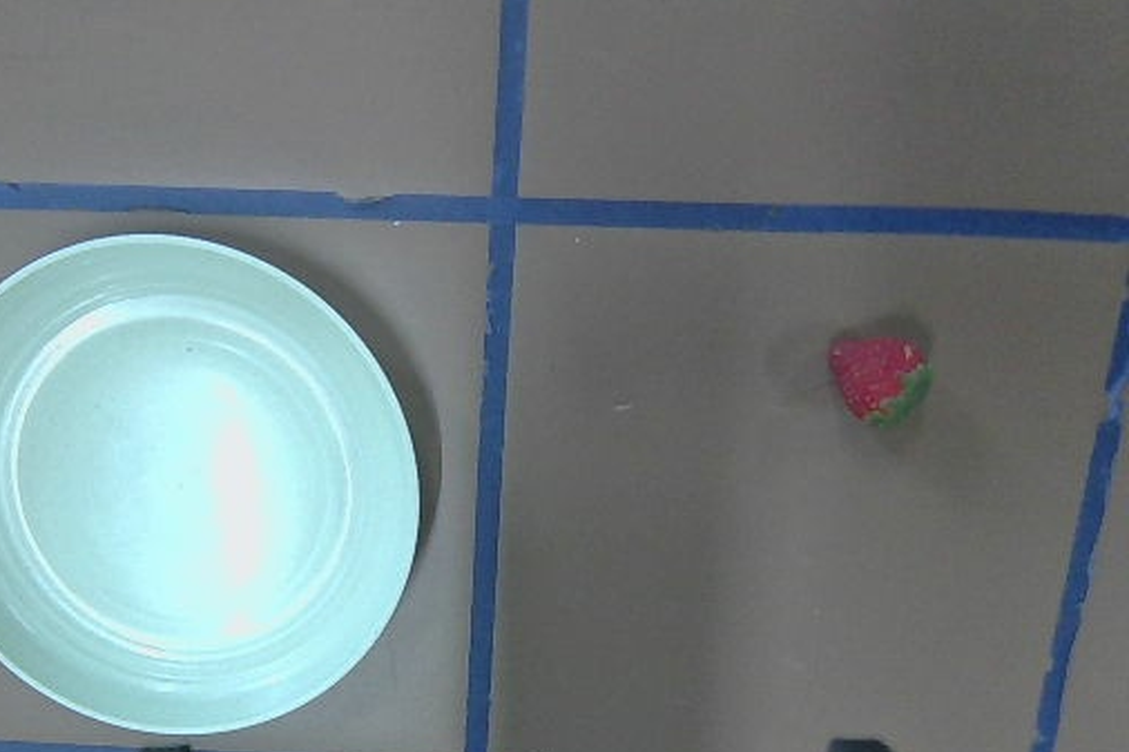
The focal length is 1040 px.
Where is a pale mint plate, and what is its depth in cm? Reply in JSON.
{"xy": [170, 494], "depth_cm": 41.9}
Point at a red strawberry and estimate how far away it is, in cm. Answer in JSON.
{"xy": [884, 371], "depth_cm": 37.3}
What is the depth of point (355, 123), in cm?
38.6
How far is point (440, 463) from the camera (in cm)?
41.7
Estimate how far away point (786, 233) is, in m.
0.39
